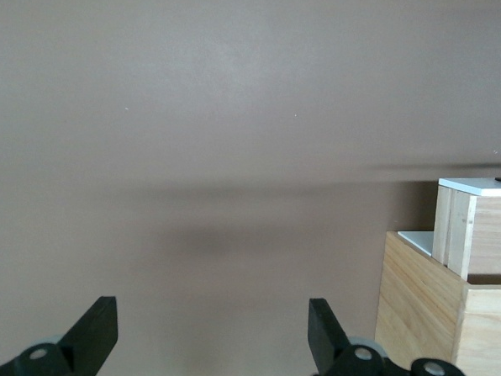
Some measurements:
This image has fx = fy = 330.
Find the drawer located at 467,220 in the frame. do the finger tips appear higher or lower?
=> lower
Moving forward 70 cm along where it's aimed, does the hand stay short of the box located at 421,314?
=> no
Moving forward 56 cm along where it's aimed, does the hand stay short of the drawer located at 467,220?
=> no
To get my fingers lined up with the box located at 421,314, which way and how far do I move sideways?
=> 28.6 cm to the right
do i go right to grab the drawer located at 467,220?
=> yes
